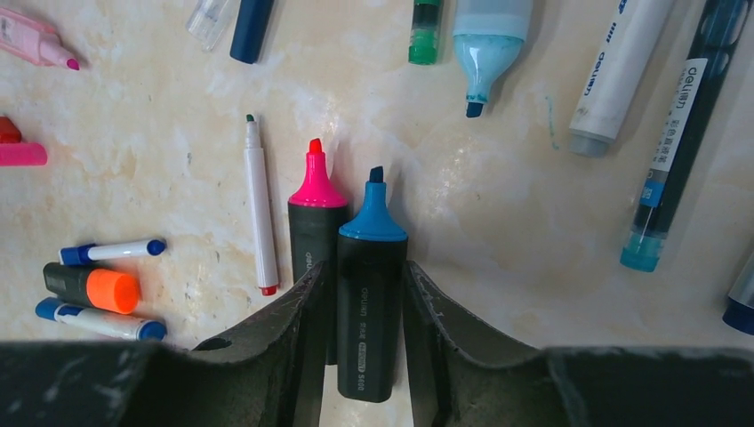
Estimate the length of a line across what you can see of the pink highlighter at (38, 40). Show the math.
Real size ≈ 2.6 cm
Endpoints: (31, 62), (45, 23)
Size in the image = √((45 - 31)² + (62 - 23)²) = 41 px
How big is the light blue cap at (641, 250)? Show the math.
Real size ≈ 1.1 cm
Endpoints: (635, 269), (647, 236)
Size in the image = √((647 - 635)² + (269 - 236)²) = 35 px
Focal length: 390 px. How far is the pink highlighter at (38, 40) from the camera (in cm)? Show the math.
Distance from the camera = focal length × real size / size in the image = 390 × 2.6 / 41 = 24.7 cm
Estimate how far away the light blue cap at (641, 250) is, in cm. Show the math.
Distance from the camera = focal length × real size / size in the image = 390 × 1.1 / 35 = 12.3 cm
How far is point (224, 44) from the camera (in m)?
0.18
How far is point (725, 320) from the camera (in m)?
0.11
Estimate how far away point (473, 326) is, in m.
0.08
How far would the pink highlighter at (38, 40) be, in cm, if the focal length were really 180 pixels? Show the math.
Distance from the camera = focal length × real size / size in the image = 180 × 2.6 / 41 = 11.4 cm
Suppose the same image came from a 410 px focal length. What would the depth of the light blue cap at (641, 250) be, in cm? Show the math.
Distance from the camera = focal length × real size / size in the image = 410 × 1.1 / 35 = 12.9 cm
